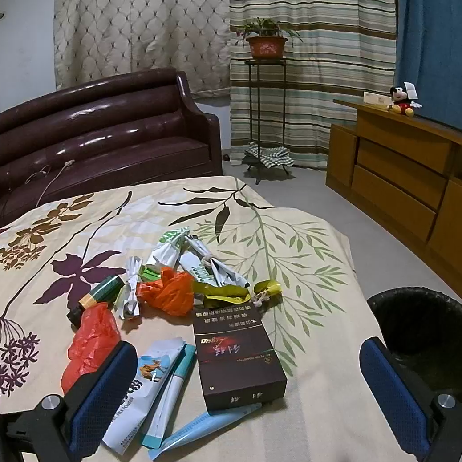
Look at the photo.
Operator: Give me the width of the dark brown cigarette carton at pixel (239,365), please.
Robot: Around 0.054 m across.
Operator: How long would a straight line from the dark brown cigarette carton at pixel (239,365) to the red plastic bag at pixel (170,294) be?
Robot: My estimate is 0.094 m.
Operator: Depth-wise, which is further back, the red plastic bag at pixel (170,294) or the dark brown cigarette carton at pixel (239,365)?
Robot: I'd go with the red plastic bag.
